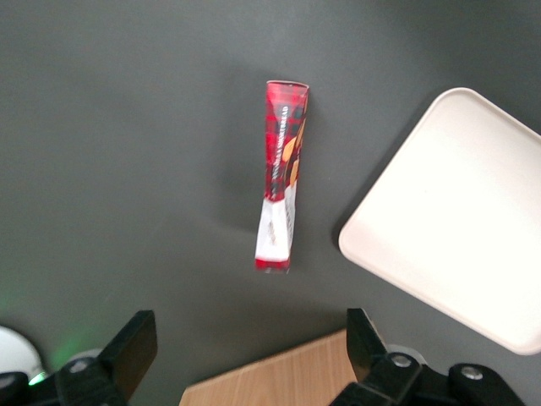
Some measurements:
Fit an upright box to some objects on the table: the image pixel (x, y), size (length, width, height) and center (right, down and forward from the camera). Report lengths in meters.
1. red shortbread packet: [286, 101], [0.208, 0.040, 0.112], [0.013, -0.034, 0.395] m

